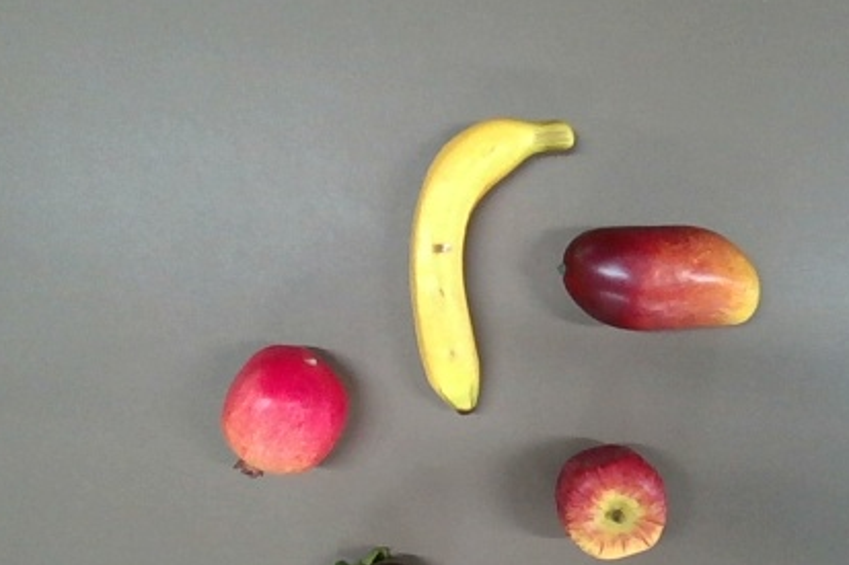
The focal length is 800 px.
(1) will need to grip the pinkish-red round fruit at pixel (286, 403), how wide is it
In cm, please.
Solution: 7.4
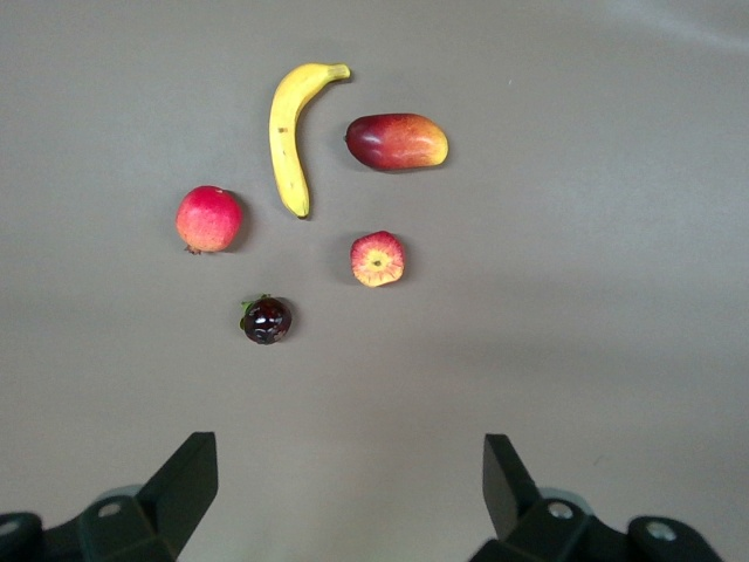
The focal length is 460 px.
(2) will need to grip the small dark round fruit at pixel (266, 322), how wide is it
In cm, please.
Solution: 5.8
